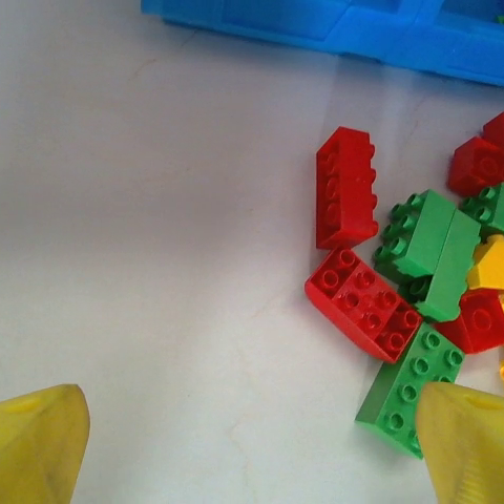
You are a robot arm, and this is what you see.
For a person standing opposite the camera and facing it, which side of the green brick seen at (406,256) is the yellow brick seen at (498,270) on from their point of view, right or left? Left
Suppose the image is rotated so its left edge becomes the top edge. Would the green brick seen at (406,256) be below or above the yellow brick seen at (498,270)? Above
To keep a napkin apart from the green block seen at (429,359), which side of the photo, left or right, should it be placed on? Left
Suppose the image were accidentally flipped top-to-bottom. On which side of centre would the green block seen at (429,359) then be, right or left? Right
